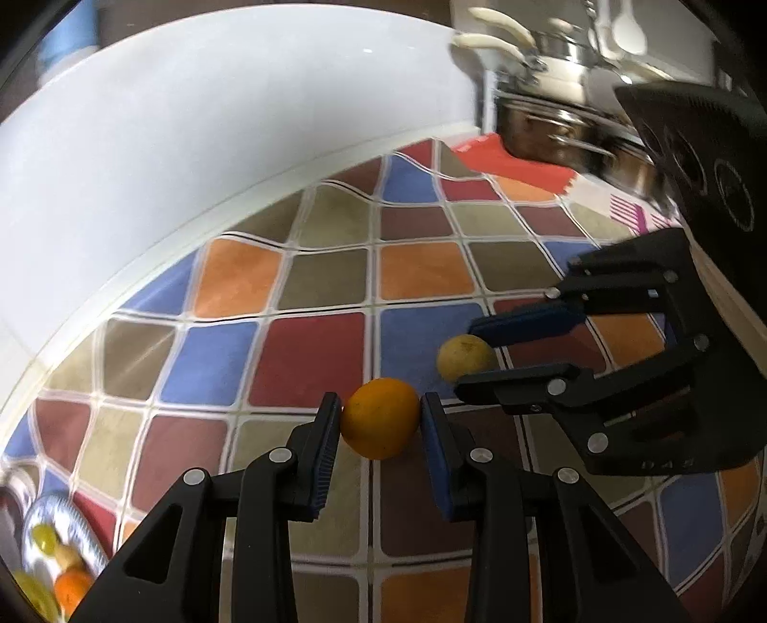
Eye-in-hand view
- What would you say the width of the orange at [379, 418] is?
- 2.9 cm
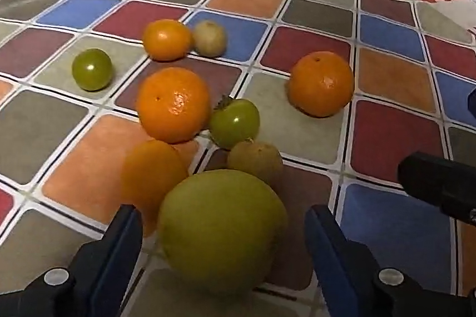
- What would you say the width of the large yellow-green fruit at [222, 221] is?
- 4.4 cm
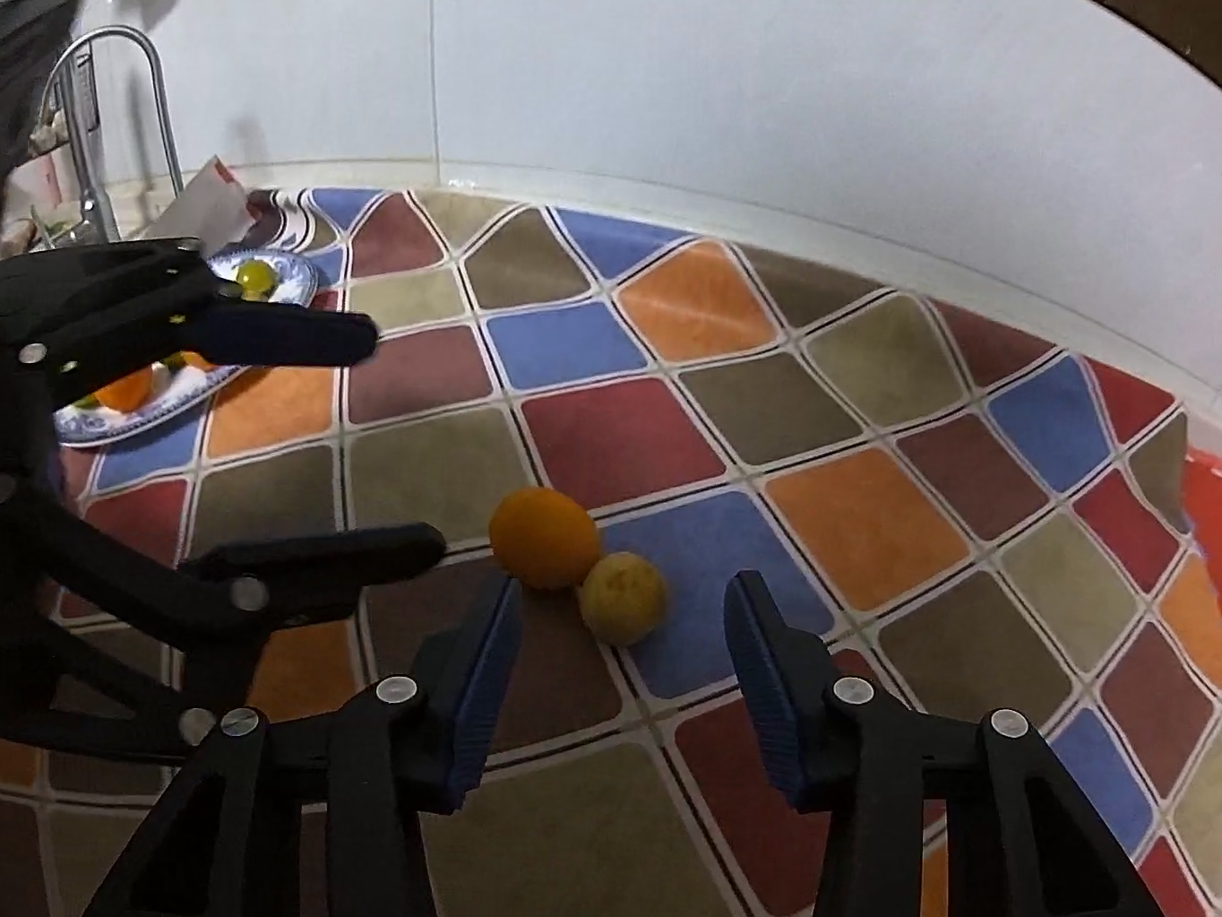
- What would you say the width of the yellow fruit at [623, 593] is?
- 2.5 cm
